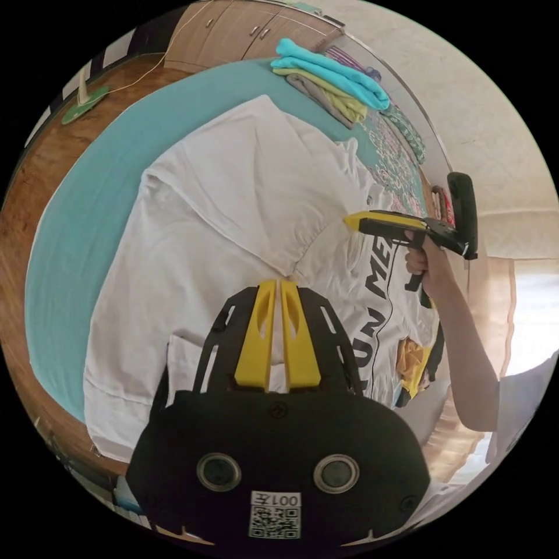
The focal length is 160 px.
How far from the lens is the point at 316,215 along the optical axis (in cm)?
26.5

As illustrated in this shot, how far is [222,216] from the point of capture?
185 millimetres

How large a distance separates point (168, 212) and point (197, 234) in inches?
1.76

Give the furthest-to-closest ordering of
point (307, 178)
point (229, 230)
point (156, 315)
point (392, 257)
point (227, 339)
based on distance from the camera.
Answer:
point (392, 257) > point (307, 178) > point (229, 230) > point (156, 315) > point (227, 339)

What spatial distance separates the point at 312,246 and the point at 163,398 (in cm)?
29.6

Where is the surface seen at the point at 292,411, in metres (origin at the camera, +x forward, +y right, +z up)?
(0.046, 0.004, -0.043)

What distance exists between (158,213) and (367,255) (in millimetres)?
398

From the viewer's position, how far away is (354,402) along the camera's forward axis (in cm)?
4.7

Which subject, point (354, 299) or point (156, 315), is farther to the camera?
point (354, 299)

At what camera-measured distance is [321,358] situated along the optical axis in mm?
70

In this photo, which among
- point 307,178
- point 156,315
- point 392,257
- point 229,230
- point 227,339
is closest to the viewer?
point 227,339

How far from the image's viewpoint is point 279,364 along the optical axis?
0.204 m

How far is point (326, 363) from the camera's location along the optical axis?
0.222 ft

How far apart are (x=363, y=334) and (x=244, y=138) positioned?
428mm

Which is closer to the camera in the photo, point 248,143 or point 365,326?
point 248,143

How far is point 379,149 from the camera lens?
52.0cm

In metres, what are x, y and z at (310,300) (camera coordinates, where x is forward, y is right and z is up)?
(0.102, 0.018, -0.010)

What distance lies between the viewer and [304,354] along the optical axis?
0.235 feet

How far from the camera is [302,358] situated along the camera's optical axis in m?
0.070

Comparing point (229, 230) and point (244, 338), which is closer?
point (244, 338)

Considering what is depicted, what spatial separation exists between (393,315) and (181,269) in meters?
0.516

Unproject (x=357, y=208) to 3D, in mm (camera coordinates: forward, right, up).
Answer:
(336, 175, 176)

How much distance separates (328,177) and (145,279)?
354mm
